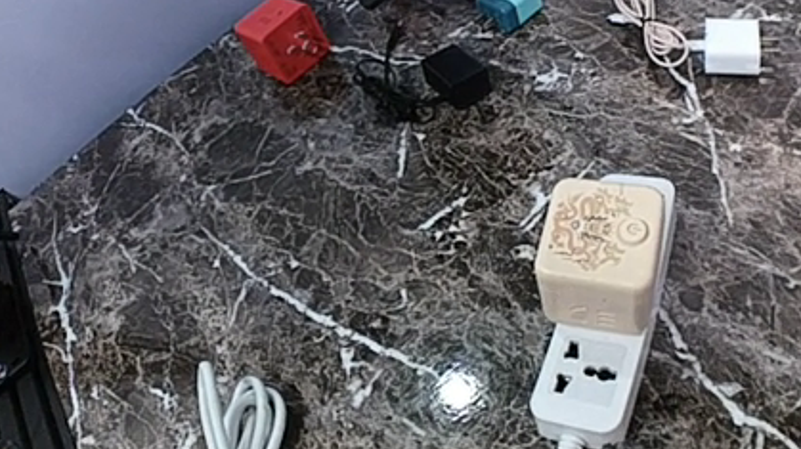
Pulled directly away from the camera, would the socket seen at 587,384 lead the way ahead of the red cube seen at 281,33?
Answer:
no
If a laser pointer held at the red cube seen at 281,33 put its dot on the socket seen at 587,384, in which direction across the image was it shining, right or left?
Answer:
right
Suppose you list the objects from nearest to farthest relative to the camera. Is the socket seen at 587,384 listed later than the red cube seen at 281,33?
Answer:
no
If we keep only the pixel columns to the left of the red cube seen at 281,33's center, is the socket seen at 587,384's center kept?
Answer:
no
